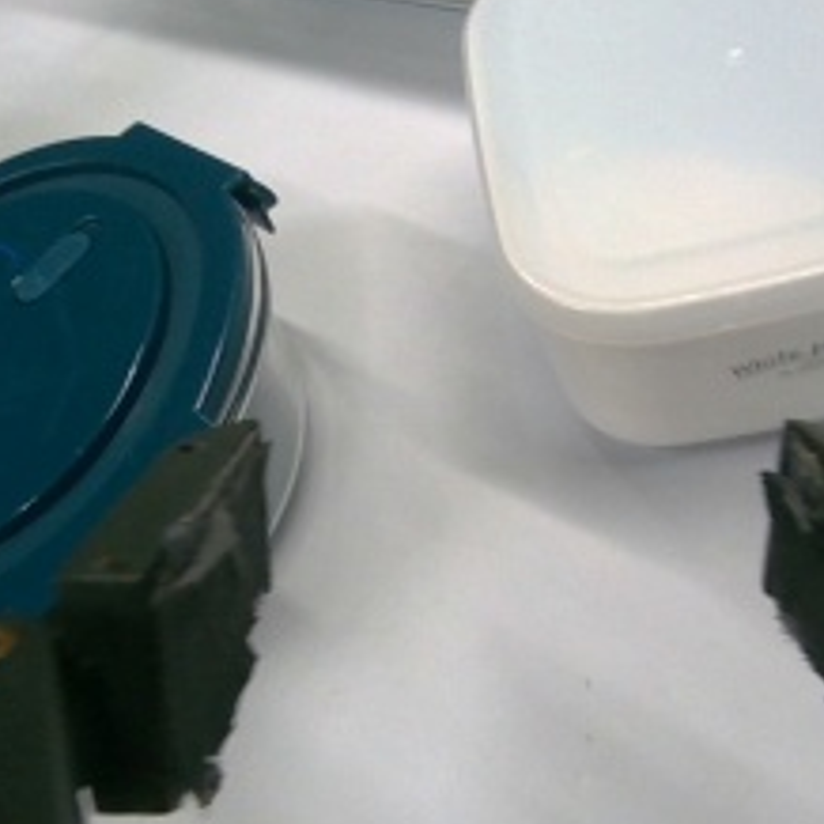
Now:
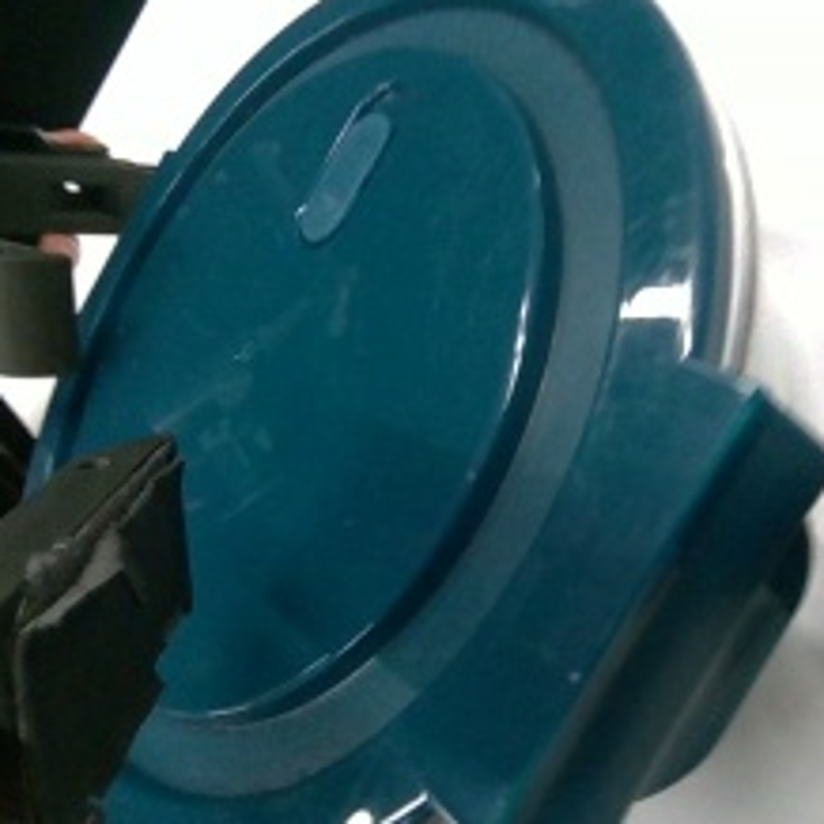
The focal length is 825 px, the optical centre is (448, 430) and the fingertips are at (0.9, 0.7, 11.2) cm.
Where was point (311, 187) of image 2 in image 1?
[27, 266]
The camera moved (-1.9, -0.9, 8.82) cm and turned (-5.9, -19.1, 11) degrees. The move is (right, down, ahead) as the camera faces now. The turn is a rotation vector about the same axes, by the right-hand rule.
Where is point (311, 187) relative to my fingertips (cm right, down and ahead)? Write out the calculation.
Same point in image 1: (27, 266)
Lens distortion: small
Without the rotation = (27, 266) rotated by (5.9, 19.1, -11) degrees = (299, 250)
Shift in y = 250 - 187 = 63 px
Pixels from centre = 250 - 430 = -180 px
Depth = (focal length · move down - pixels from centre · move ahead) / shift = (825 · (-0.9) - (-180) · 8.82) / 63 = (-742.5 - (-1587.6)) / 63 = 845.1 / 63 = 13.4 cm
Right of the camera = (x - centre x) · depth / focal length = (311 - 448) · 13.4 / 825 = -2.2 cm
Down from the camera = (y - centre y) · depth / focal length = (187 - 430) · 13.4 / 825 = -3.9 cm
From the fingertips = (right, down, depth) - fingertips = (-2.2, -3.9, 13.4) - (0.9, 0.7, 11.2) = (-3.1, -4.6, 2.2) cm
Would closing now pinch that exact spot? no
